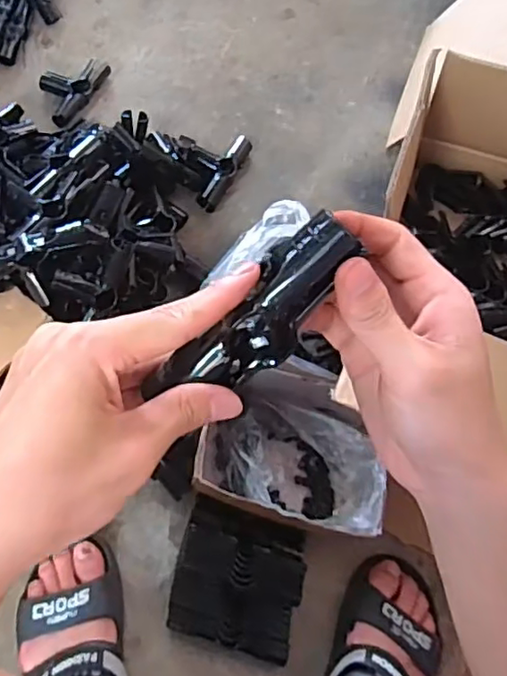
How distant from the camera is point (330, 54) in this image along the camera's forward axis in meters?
1.062

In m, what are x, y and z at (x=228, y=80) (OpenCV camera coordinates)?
(-0.040, -0.438, 0.978)

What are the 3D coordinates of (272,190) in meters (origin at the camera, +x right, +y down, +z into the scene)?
(0.029, -0.230, 0.923)

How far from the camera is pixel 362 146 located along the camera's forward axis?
0.994m

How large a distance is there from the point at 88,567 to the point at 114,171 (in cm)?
48.4

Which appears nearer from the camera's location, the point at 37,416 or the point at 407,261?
the point at 37,416

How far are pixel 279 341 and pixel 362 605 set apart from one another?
516 millimetres

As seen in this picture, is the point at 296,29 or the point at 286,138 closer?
the point at 286,138

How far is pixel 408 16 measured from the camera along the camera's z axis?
1.113 meters

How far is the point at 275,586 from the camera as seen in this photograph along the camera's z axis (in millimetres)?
733

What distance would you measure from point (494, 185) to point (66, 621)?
741mm

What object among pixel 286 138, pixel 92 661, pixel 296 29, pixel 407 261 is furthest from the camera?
pixel 296 29

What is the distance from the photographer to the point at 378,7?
1.118 meters

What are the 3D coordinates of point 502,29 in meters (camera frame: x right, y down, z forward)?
(0.351, -0.435, 0.832)

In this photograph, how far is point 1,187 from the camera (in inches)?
26.86

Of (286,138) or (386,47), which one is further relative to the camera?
(386,47)

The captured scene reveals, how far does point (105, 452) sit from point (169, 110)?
2.657 feet

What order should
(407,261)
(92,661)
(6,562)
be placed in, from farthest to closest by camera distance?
(92,661), (407,261), (6,562)

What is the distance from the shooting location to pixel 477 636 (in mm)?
351

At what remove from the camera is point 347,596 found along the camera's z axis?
0.757 meters

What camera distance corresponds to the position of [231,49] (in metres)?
1.002

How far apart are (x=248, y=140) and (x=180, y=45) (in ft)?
0.767

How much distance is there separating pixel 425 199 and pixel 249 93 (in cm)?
36.1
